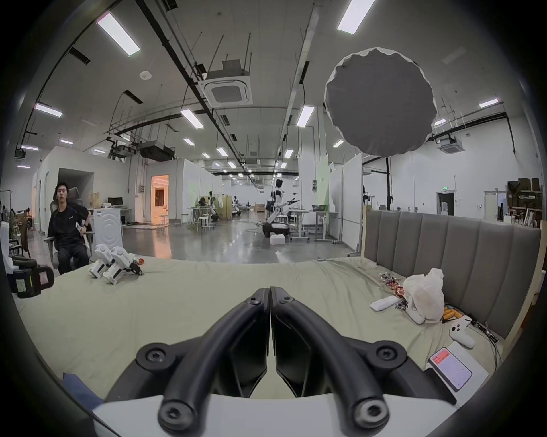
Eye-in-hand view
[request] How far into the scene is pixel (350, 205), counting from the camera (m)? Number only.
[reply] 2.91
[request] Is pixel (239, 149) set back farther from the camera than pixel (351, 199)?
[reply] Yes.
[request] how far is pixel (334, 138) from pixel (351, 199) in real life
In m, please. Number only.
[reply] 4.95
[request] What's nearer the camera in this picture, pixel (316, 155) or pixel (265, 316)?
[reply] pixel (265, 316)
